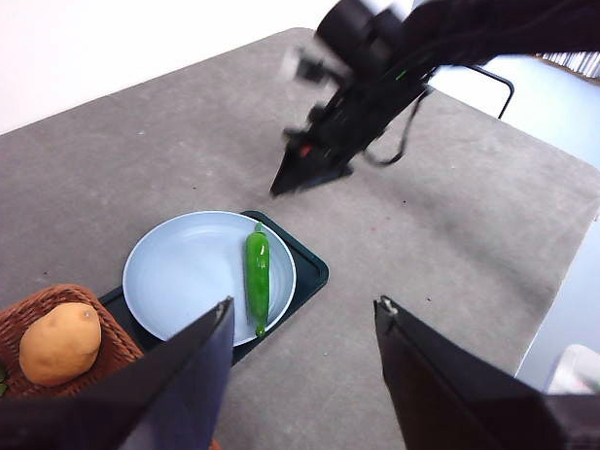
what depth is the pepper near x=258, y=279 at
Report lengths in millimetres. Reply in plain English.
The scene depth at the pepper near x=258, y=279 is 538 mm.
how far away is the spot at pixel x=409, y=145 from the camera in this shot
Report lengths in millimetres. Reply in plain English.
Judging by eye, the spot at pixel x=409, y=145 is 813 mm from the camera.
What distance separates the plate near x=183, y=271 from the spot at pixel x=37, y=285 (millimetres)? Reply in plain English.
Measured point to point, the plate near x=183, y=271 and the spot at pixel x=37, y=285 are 165 mm apart.
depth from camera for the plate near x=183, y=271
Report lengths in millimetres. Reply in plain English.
The z-distance from the camera to the plate near x=183, y=271 is 563 mm.
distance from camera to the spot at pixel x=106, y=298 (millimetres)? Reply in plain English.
Measured from the camera, the spot at pixel x=106, y=298 is 519 mm away.
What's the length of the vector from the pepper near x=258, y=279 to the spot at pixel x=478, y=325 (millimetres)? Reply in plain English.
In the real scene, the pepper near x=258, y=279 and the spot at pixel x=478, y=325 are separated by 285 mm, point to point.
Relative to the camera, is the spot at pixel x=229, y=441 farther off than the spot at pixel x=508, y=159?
No.
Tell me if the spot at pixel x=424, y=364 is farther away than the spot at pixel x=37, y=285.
No.
